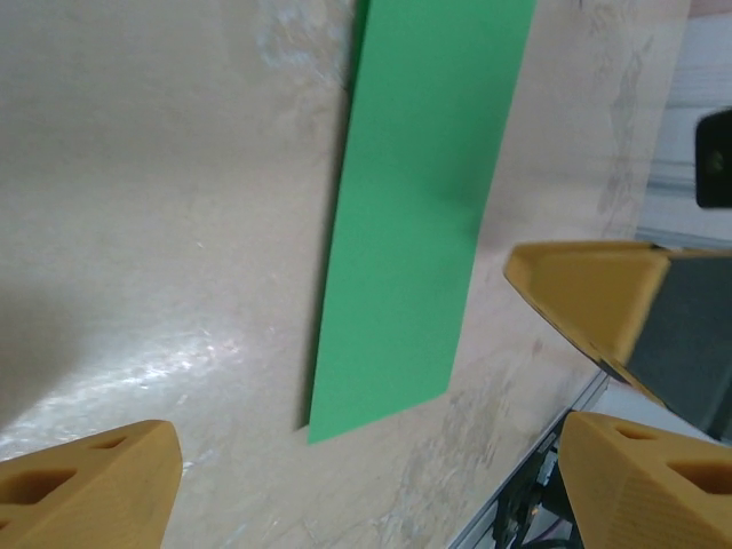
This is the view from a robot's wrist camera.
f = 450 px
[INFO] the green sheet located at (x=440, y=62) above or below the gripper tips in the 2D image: above
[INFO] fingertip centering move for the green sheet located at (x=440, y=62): 0.030 m to the right / 0.069 m up
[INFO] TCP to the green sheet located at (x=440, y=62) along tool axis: 0.130 m
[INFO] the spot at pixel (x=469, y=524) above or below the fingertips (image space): below
